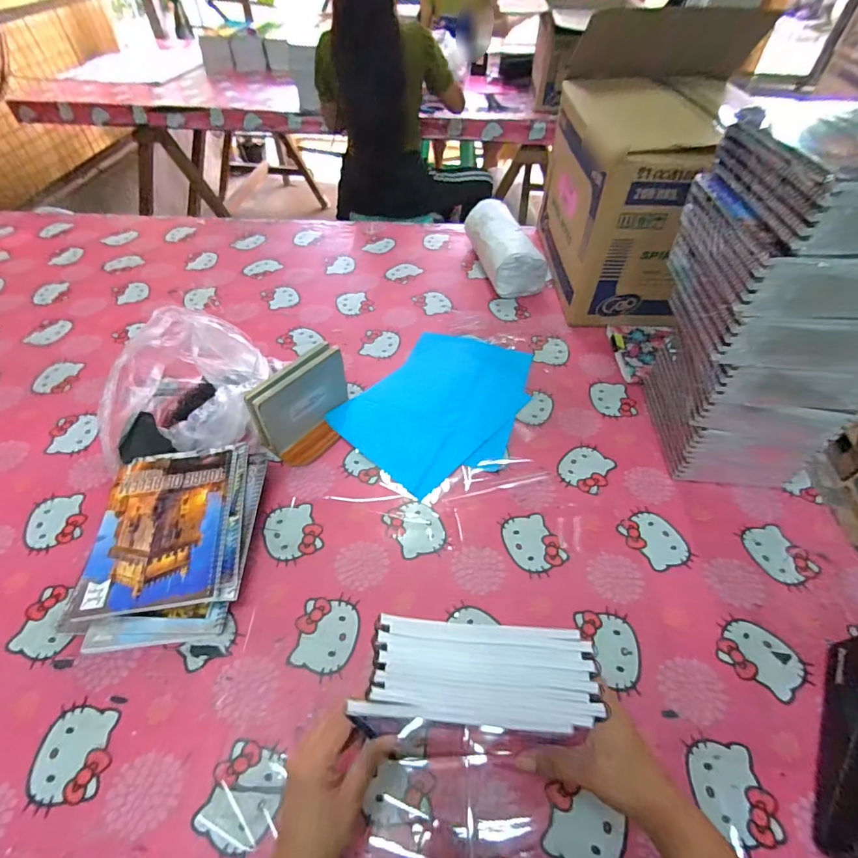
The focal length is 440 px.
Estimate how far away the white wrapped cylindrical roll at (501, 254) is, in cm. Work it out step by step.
Opposite edges: (479, 202), (534, 295)
Real size ≈ 23.5 cm
Apparent size = sqrt((534 - 479)^2 + (295 - 202)^2) = 108 px
Distance from the camera = focal length * real size / apparent size = 440 * 23.5 / 108 = 95.7 cm
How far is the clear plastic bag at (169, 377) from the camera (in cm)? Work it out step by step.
Opposite edges: (110, 371), (277, 370)
Real size ≈ 25.7 cm
Apparent size = sqrt((277 - 110)^2 + (371 - 370)^2) = 167 px
Distance from the camera = focal length * real size / apparent size = 440 * 25.7 / 167 = 67.7 cm
